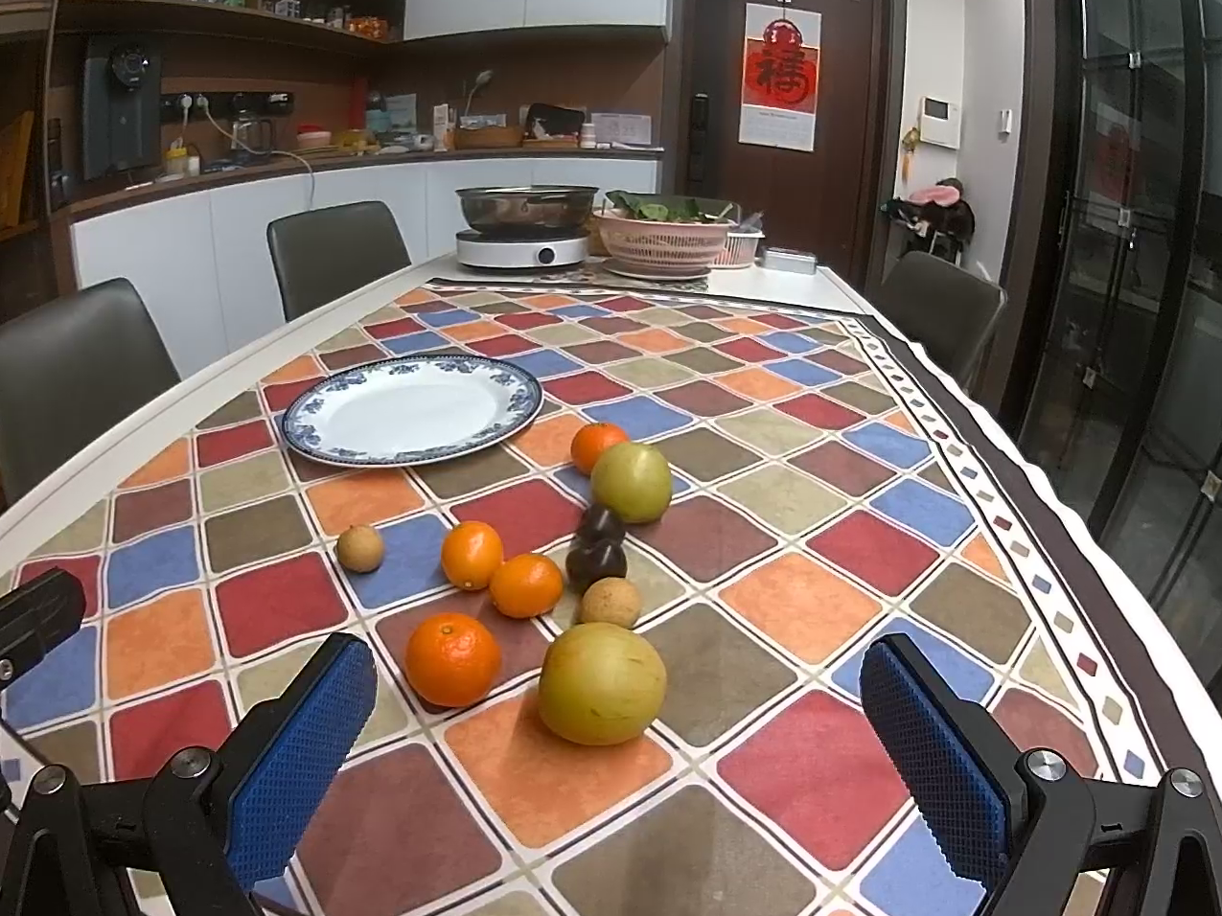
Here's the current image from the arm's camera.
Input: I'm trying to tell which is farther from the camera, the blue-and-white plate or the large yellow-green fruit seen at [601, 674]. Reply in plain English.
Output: The blue-and-white plate, by depth.
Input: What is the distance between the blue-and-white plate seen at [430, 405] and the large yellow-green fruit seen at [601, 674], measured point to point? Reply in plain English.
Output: Somewhere around 343 mm.
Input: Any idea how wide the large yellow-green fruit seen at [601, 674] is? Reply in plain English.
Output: Close to 45 mm.
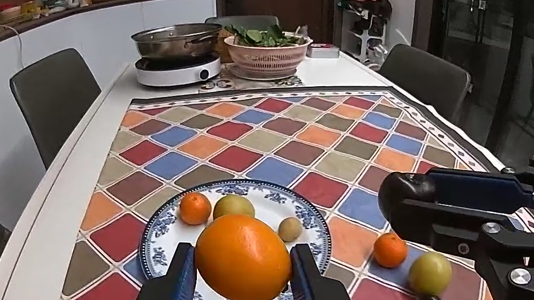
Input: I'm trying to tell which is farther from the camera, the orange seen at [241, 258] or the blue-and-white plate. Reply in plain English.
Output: The blue-and-white plate, by depth.
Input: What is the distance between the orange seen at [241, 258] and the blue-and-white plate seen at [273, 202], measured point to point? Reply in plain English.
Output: Somewhere around 312 mm.
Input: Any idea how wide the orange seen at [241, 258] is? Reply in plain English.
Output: Close to 37 mm.
